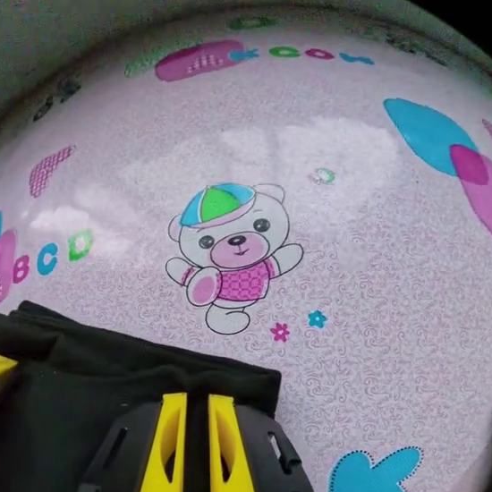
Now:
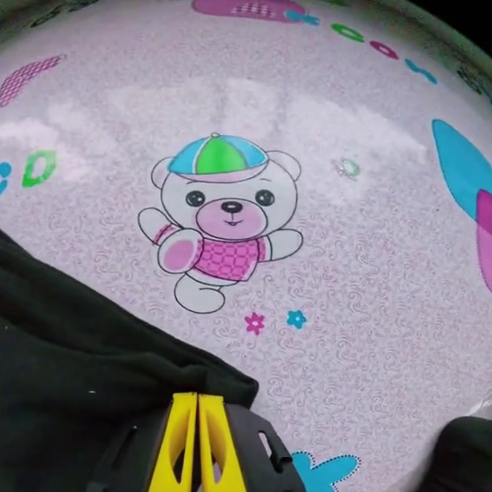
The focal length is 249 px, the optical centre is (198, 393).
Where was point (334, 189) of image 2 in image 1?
[317, 198]
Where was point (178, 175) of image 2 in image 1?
[189, 227]
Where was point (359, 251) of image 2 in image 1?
[356, 244]
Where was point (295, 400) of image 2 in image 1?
[337, 396]
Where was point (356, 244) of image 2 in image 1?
[351, 238]
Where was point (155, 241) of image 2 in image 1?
[182, 283]
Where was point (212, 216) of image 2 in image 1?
[223, 252]
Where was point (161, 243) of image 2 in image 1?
[187, 284]
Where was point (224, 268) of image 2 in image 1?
[242, 292]
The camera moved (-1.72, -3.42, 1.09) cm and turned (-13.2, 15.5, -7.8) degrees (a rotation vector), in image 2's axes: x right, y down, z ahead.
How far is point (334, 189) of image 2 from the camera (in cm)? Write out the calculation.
In image 1: (317, 198)
Lens distortion: too large to triangulate
Depth: about 12.8 cm
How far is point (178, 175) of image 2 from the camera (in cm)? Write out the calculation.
In image 1: (189, 227)
Lens distortion: too large to triangulate
Depth: about 13.7 cm
